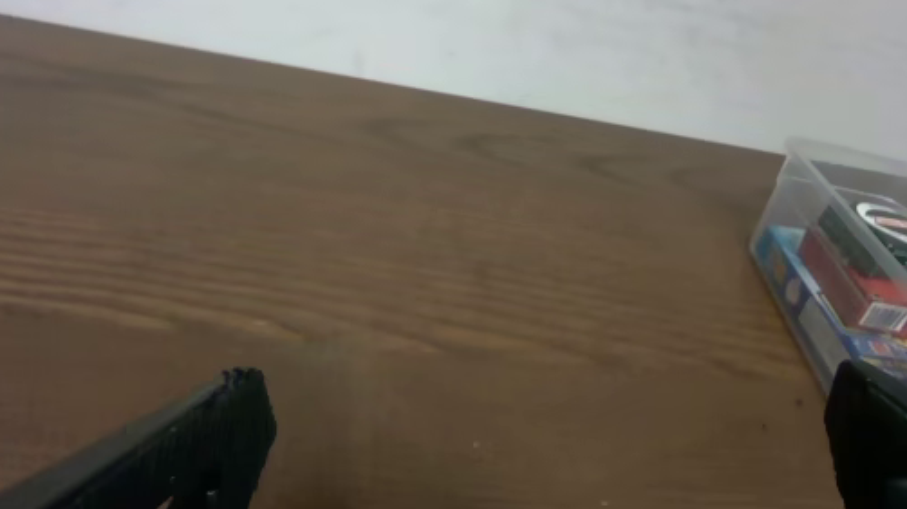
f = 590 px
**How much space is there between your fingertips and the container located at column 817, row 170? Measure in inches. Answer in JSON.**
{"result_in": 14.8}

